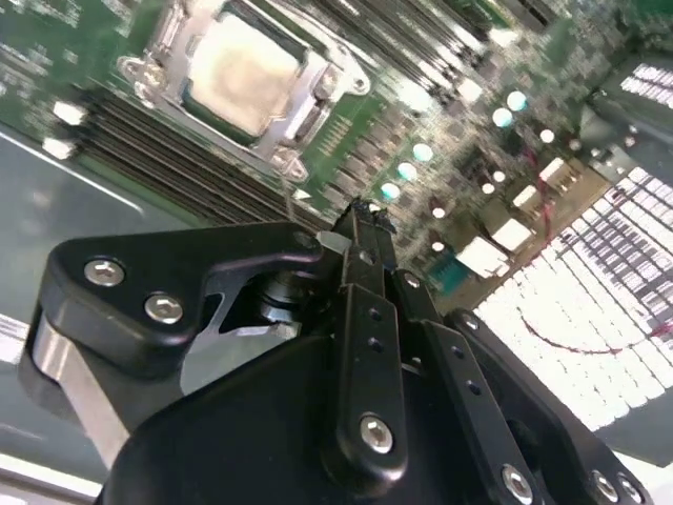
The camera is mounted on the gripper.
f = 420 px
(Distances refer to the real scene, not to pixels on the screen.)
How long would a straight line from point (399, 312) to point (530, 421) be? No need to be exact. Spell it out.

Four centimetres.

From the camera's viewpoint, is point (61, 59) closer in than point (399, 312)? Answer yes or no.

No.

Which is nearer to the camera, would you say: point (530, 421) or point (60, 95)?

Point (530, 421).

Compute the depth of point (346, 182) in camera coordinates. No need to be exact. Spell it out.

Twenty-two centimetres.

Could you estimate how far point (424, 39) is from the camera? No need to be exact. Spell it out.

Nineteen centimetres.

